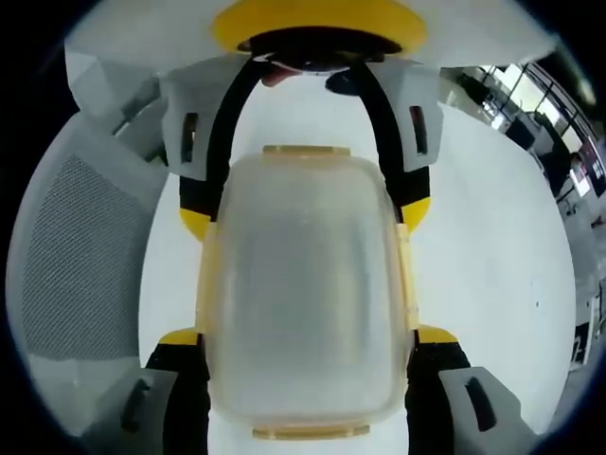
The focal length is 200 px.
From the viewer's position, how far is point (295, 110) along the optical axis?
0.266 meters

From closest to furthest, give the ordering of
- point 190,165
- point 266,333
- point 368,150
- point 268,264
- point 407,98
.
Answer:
point 407,98
point 190,165
point 266,333
point 268,264
point 368,150

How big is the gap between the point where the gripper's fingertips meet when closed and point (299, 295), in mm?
34

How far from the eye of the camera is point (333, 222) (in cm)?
17.8

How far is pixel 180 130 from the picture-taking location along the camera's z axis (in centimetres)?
6.5

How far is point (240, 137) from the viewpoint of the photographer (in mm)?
237

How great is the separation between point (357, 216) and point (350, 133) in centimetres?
14.4

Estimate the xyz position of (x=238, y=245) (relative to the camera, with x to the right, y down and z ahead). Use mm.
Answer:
(-58, 9, 164)

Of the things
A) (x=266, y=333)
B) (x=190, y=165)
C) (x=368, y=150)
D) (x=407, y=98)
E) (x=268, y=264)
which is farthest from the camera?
(x=368, y=150)

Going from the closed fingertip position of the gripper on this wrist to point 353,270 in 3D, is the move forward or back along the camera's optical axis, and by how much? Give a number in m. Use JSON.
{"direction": "forward", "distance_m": 0.035}

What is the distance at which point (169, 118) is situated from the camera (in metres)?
0.060

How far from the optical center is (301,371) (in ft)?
0.440

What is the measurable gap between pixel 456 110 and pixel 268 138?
0.518 metres

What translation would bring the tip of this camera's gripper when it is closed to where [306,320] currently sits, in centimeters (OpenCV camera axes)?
(-1.1, 1.3, 2.2)

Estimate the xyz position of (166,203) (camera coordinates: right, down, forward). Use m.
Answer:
(-0.167, -0.037, 0.195)

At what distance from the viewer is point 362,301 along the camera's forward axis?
15.3 cm

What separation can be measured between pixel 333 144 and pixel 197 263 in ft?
0.690

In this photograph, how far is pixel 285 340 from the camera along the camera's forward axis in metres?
0.143

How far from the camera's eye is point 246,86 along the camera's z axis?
0.210 ft

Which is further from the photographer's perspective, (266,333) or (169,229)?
(169,229)

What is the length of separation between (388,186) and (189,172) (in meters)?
0.100

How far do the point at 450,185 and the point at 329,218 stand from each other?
20.0 cm

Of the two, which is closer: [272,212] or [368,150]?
[272,212]

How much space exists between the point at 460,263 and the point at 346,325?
0.159 m

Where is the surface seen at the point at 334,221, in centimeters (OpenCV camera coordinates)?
(2.5, -1.1, 17.8)

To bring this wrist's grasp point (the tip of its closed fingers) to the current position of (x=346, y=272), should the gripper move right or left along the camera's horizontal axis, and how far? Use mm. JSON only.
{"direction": "right", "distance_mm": 22}
